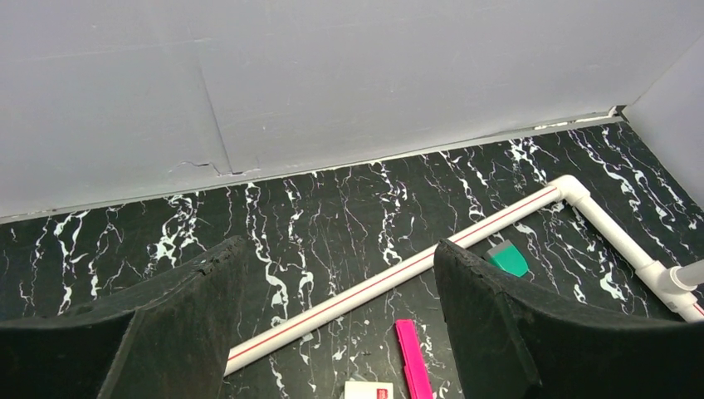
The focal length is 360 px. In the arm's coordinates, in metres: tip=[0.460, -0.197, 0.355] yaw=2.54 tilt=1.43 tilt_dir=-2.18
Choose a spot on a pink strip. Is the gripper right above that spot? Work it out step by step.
Pink strip: pixel (414, 369)
Spot straight below the gripper: (326, 362)
Offset right in the picture ≈ 0.106 m
Offset up in the picture ≈ -0.009 m
Picture right, in the arm's axes = (cos(yaw), sin(yaw)) = (cos(2.54), sin(2.54)) = (-0.824, 0.566)
Picture up, in the arm's axes = (-sin(yaw), cos(yaw)) = (-0.566, -0.824)
Move = offset right × picture right + offset up × picture up = 0.106 × (-0.824, 0.566) + (-0.009) × (-0.566, -0.824) = (-0.082, 0.067) m
Target = tip + move = (0.460, -0.197) + (-0.082, 0.067) = (0.378, -0.130) m
Distance to move = √((-0.082)² + 0.067²) = 0.106 m
Lined up (within 0.02 m)? 0.106 ≥ 0.02, so no
